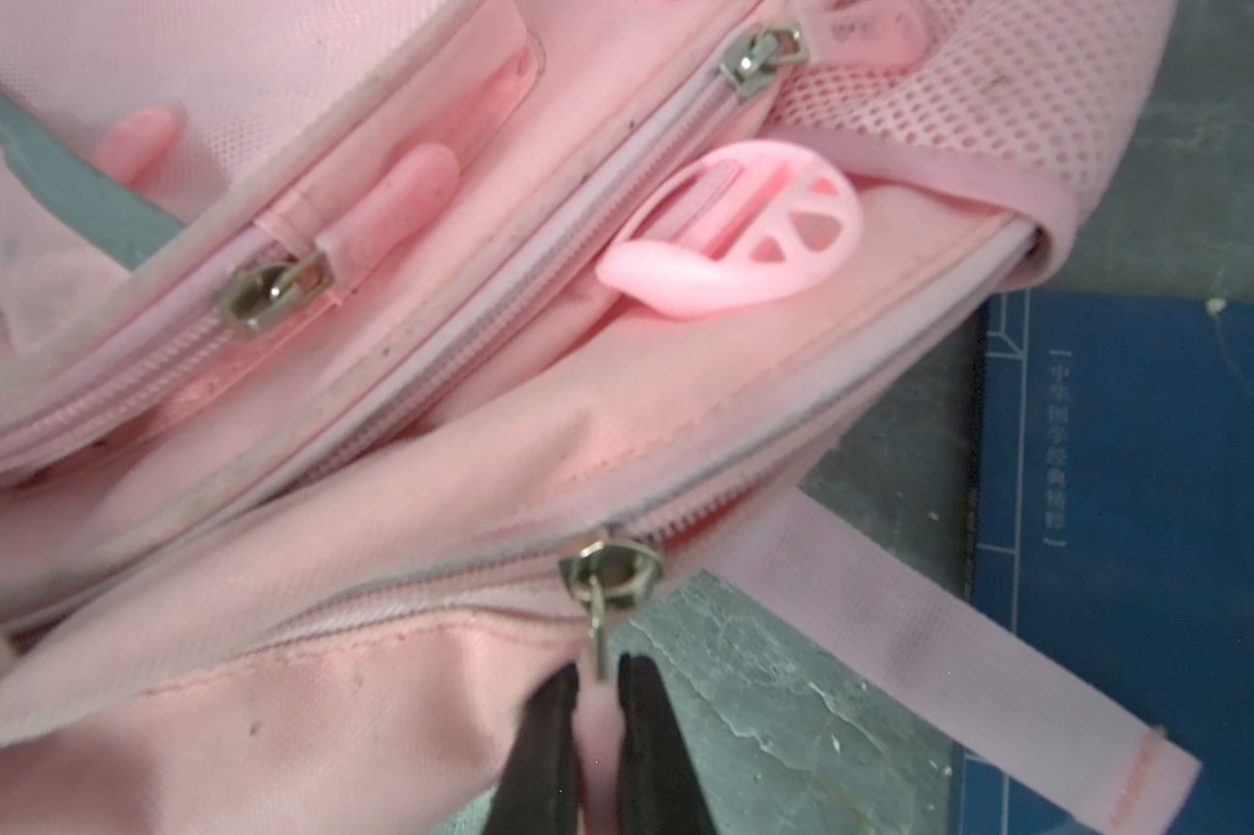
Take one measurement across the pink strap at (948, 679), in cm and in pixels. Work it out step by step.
Actual size ≈ 2.7 cm
Edge pixels: (923, 718), (988, 620)
Apparent size = sqrt((988 - 923)^2 + (718 - 620)^2) = 118 px
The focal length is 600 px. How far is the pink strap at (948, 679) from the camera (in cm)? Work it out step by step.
Distance from the camera = focal length * actual size / apparent size = 600 * 2.7 / 118 = 13.7 cm
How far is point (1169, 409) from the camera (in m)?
0.153
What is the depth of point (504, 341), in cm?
10.0
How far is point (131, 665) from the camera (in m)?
0.073
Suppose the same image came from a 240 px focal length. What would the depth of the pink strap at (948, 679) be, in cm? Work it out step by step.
Distance from the camera = focal length * actual size / apparent size = 240 * 2.7 / 118 = 5.5 cm
